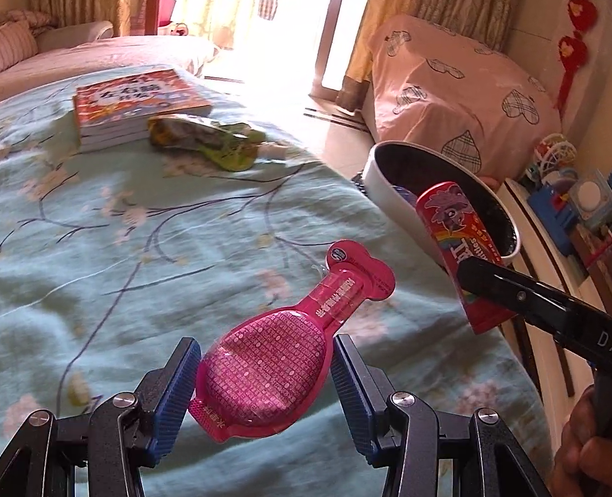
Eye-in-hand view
In this image, the depth of pixel (186, 390) is roughly 0.1 metres.
The camera is separated from pixel (385, 74) by 1.5 metres.
From the viewpoint of this photo, pixel (73, 42) is 1.3 metres away.
The distance between the lens and pixel (229, 418) is 0.1 metres.
Between pixel (394, 41) and pixel (101, 318), the more distant from the lens is pixel (394, 41).
The depth of pixel (398, 82) is 1.3 metres.
